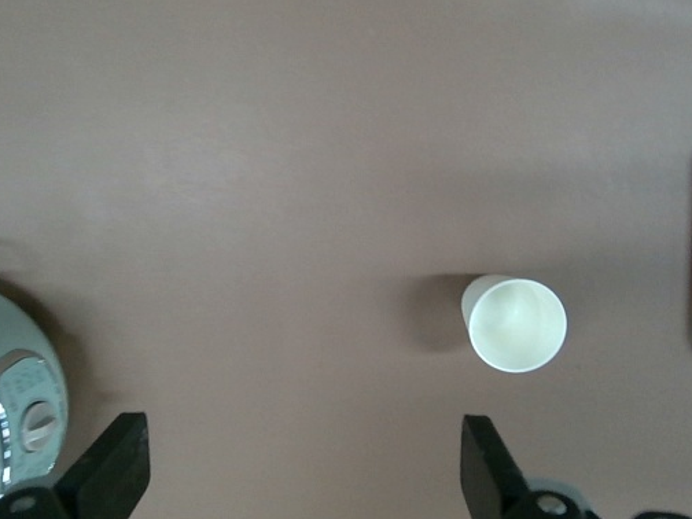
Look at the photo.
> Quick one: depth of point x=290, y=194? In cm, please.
49.9cm
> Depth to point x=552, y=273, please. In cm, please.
50.7cm
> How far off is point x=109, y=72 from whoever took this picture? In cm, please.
48.5cm
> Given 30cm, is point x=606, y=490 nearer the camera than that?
No
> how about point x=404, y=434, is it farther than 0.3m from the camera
Yes
